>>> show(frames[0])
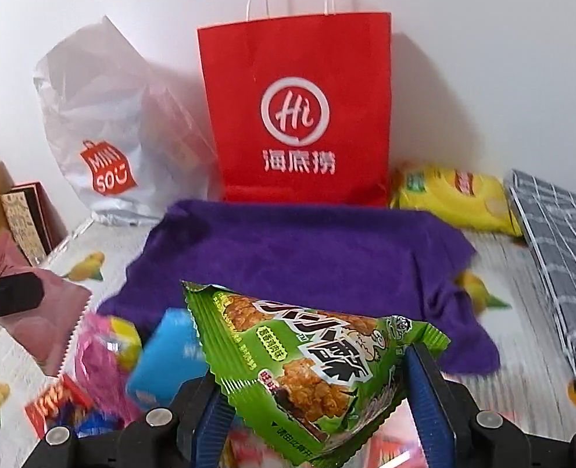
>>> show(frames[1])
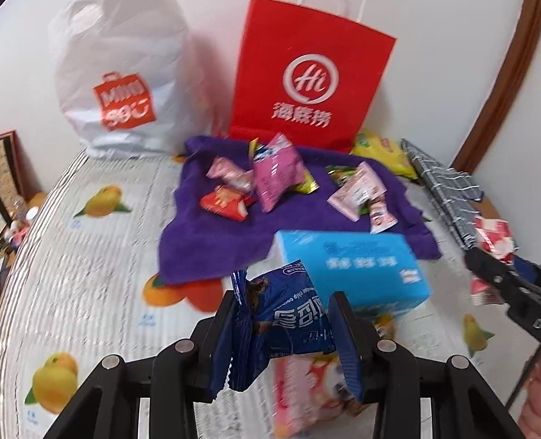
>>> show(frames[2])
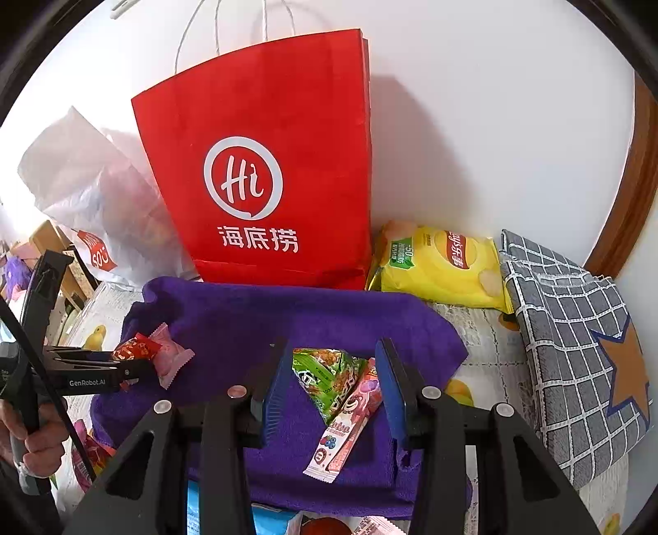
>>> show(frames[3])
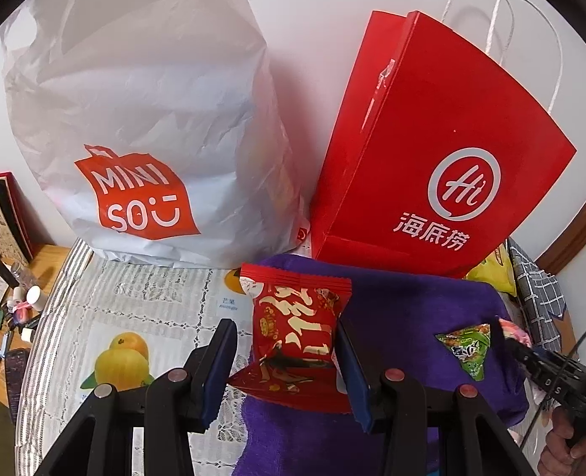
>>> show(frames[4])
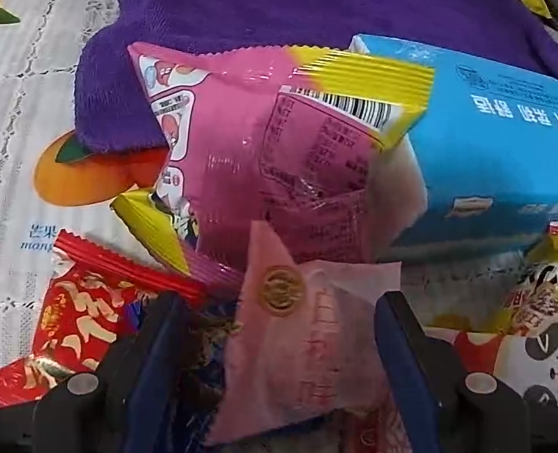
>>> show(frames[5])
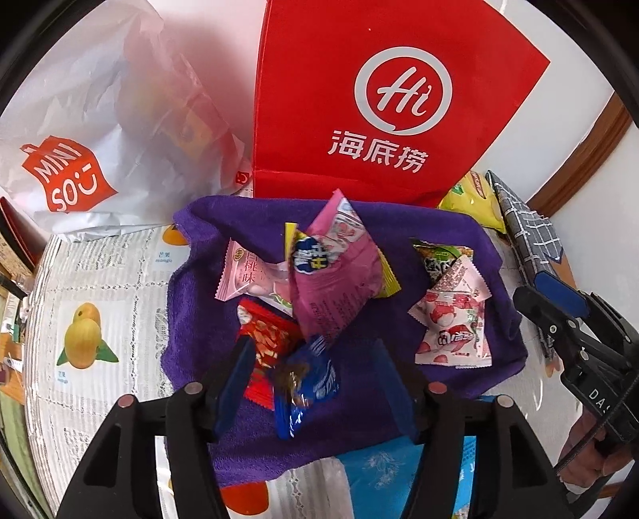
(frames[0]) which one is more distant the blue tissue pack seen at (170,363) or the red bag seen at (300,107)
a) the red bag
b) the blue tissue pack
a)
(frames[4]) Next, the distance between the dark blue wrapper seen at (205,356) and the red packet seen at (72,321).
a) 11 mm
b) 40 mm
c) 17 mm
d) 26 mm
b)
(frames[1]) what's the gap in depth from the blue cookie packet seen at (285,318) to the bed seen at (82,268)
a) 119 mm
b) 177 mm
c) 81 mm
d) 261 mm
a)
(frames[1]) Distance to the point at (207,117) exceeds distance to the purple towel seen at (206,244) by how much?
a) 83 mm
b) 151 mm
b)
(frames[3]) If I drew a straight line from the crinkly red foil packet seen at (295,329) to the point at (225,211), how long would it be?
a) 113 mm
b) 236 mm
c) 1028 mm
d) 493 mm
a)
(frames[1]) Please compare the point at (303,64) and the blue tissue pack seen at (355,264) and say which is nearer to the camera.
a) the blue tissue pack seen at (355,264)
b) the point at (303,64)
a)
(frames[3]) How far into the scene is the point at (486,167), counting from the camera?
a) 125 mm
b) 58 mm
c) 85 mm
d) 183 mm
d)
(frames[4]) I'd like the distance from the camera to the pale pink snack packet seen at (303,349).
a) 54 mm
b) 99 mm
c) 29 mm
b)
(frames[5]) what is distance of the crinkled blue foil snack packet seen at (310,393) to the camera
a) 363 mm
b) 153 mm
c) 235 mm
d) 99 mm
b)
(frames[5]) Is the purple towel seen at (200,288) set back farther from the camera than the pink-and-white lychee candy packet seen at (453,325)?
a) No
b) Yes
a)
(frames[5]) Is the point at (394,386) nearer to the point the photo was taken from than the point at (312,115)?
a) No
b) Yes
b)
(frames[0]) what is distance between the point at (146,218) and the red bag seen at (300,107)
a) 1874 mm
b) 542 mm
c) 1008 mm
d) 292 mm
d)
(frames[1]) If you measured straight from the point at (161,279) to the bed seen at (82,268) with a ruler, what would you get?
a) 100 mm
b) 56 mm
a)
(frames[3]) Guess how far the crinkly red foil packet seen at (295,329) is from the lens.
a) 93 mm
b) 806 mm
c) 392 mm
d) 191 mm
a)
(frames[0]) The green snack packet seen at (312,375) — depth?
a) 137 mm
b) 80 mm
b)
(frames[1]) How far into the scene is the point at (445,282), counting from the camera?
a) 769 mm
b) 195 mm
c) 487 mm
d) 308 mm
d)
